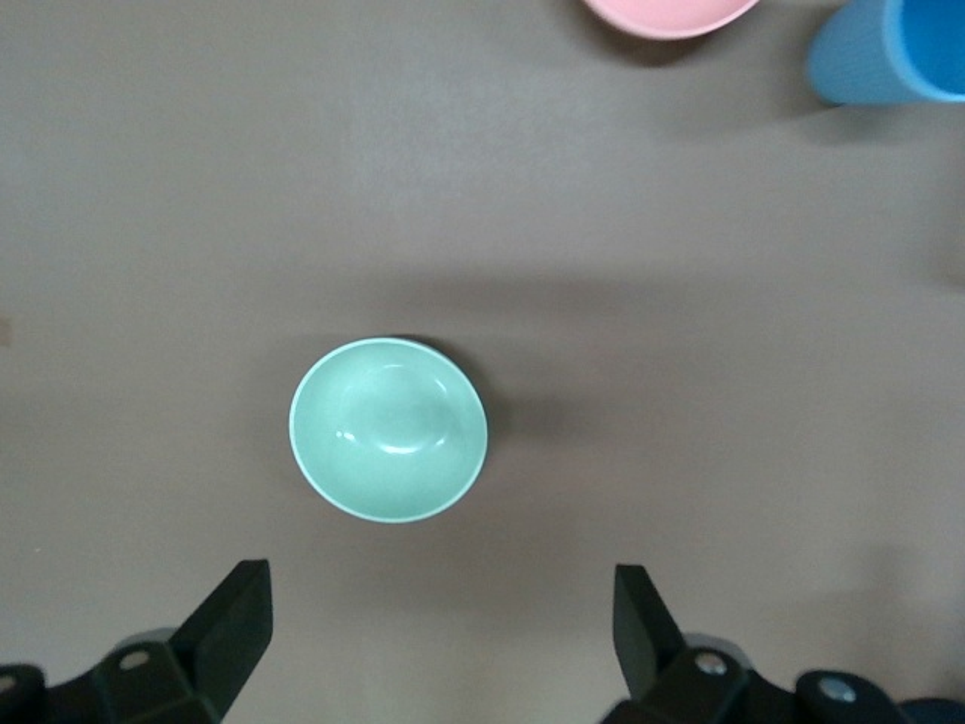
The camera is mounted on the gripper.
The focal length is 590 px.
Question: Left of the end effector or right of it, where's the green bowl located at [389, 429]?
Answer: left

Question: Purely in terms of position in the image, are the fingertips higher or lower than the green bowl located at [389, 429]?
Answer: lower

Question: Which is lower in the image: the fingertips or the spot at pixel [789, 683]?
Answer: the spot at pixel [789, 683]

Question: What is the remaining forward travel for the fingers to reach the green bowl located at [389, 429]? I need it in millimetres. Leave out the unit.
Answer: 282

